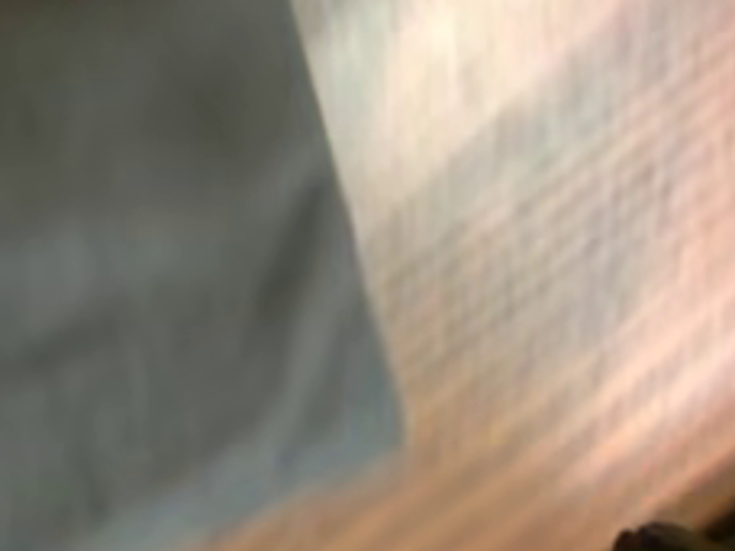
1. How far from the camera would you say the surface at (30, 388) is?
About 5.9 in from the camera.
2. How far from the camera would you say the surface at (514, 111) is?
About 5.8 in from the camera.
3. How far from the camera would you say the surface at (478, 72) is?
About 5.6 in from the camera.
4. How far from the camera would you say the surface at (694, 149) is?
About 6.3 in from the camera.
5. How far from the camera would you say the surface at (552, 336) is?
About 6.8 in from the camera.
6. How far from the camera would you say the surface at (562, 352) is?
About 6.9 in from the camera.
